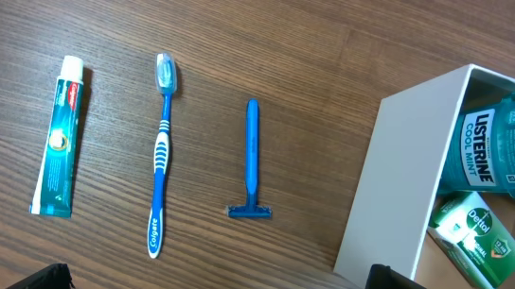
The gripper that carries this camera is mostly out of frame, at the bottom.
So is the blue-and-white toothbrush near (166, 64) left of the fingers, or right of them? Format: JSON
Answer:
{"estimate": "left"}
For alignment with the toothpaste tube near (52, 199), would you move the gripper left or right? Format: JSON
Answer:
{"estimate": "left"}
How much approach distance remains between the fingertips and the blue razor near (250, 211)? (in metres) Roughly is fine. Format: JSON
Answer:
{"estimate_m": 0.18}
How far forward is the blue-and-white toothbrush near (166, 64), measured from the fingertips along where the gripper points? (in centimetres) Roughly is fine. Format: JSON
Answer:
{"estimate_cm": 22}
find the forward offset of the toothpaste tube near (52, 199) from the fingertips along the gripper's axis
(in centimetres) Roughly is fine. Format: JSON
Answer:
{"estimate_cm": 16}
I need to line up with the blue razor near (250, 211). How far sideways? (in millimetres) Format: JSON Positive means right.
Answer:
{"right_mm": 29}
